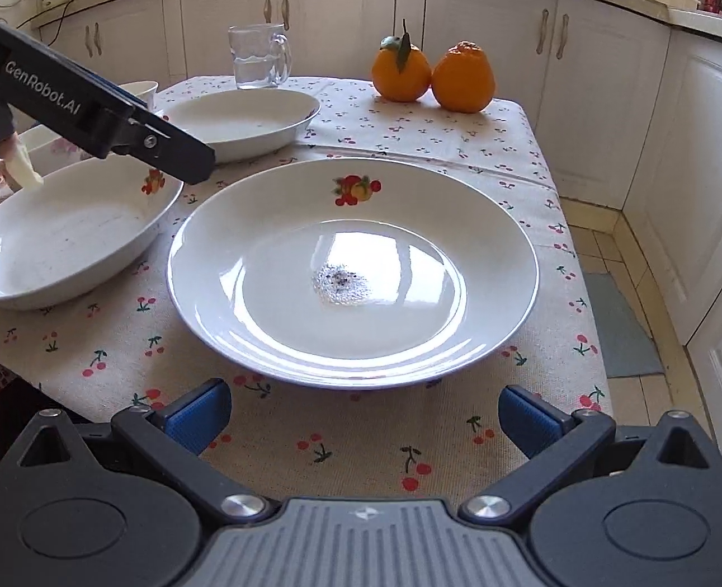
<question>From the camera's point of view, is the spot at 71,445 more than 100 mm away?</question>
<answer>No</answer>
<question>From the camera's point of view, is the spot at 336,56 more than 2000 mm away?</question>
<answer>No</answer>
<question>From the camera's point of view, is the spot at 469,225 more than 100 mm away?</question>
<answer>Yes</answer>
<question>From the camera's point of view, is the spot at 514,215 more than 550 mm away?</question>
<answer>No</answer>
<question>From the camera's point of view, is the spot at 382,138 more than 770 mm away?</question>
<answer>No</answer>
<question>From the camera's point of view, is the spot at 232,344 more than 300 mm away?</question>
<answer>No</answer>
